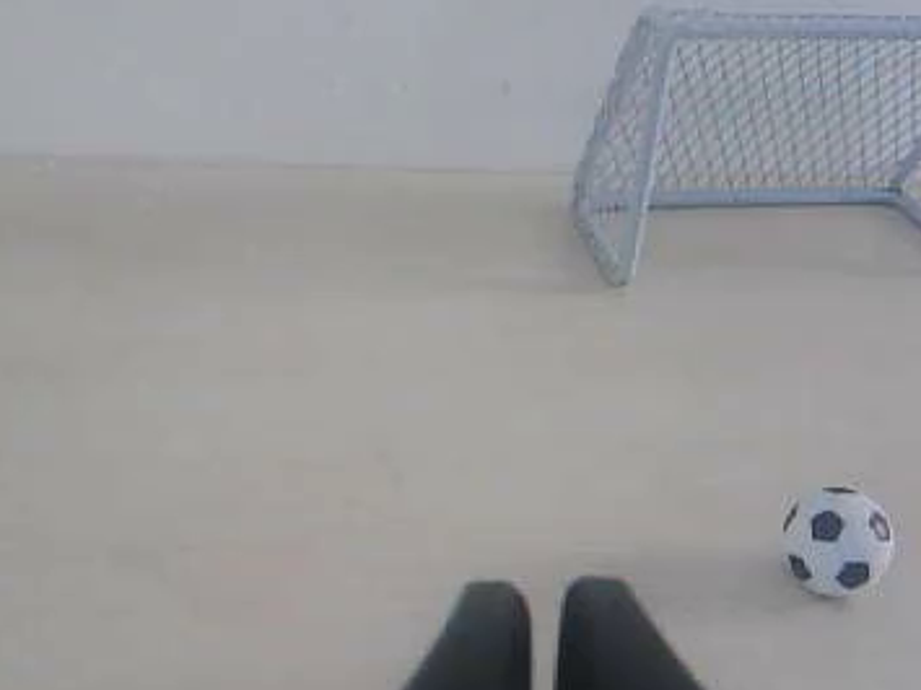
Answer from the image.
Question: Treating the image as a 2D array with row 0 at the bottom, is the goal in a higher-numbered row than the soccer ball?
Answer: Yes

Question: Sorting objects by depth in ascending order, with depth measured from the camera, which comes first, the goal or the soccer ball?
Answer: The soccer ball

Question: If a horizontal line sweeps up the photo from its bottom edge, which would it touch first, the soccer ball or the goal?
Answer: The soccer ball

Question: If this photo were placed immediately to the right of another photo, would the soccer ball be closer to the join than to this photo's outer edge?
Answer: No

